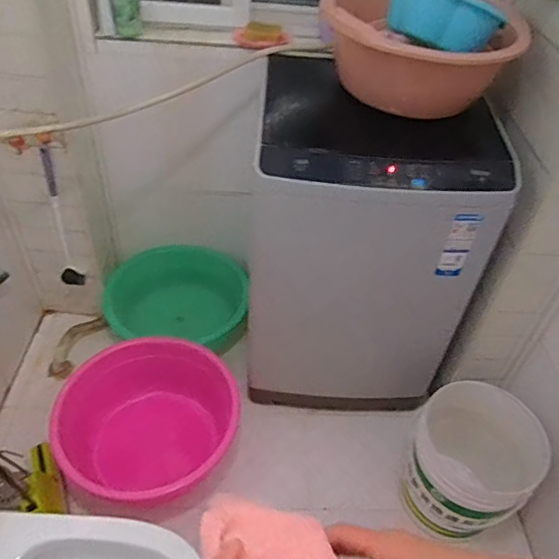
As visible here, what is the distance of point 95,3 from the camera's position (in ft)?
4.506

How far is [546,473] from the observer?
121.6 cm

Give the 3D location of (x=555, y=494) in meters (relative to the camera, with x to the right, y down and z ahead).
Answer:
(0.657, 0.512, 1.220)

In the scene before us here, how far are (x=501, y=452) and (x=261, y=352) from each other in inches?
25.85

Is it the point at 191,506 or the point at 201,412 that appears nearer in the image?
the point at 191,506

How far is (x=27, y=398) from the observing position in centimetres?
160.8

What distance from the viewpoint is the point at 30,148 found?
1.398m

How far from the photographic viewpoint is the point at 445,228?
3.635 feet

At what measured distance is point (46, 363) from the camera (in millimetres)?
1664

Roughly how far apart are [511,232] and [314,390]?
67.6 cm

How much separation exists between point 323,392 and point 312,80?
2.908ft

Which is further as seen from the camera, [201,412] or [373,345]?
[201,412]

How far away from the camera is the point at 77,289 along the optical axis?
1.842 meters

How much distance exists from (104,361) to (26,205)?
1.725ft

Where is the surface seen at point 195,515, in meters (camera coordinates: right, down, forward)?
(-0.222, 0.625, 1.356)

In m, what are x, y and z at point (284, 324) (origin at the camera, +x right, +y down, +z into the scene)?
(0.012, 0.122, 1.386)

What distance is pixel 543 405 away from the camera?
4.309 ft

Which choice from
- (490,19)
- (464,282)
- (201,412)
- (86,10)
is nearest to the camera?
(490,19)

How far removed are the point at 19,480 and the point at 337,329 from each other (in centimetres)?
85.8

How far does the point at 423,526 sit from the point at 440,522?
0.075 m

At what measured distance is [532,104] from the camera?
46.64 inches

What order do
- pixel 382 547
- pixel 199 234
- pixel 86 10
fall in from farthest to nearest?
pixel 199 234 > pixel 86 10 > pixel 382 547
